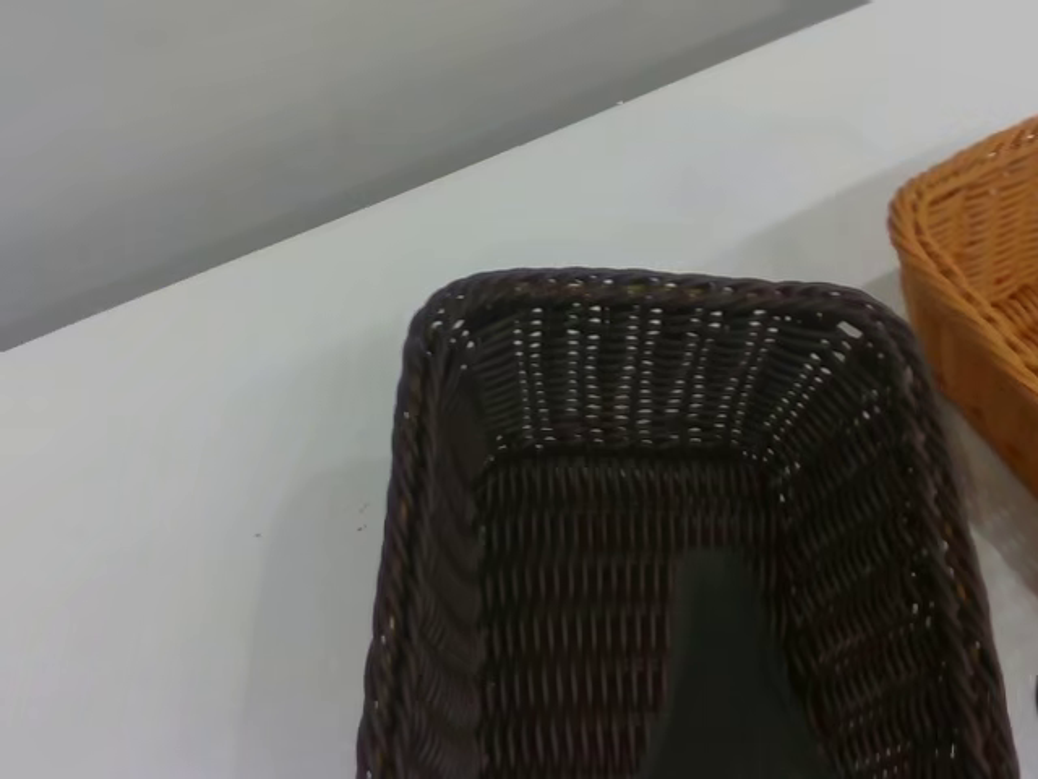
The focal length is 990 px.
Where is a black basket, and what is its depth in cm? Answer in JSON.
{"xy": [651, 536], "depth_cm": 44.5}
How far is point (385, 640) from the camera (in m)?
0.327
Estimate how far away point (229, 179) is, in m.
0.589
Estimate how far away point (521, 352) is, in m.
0.423
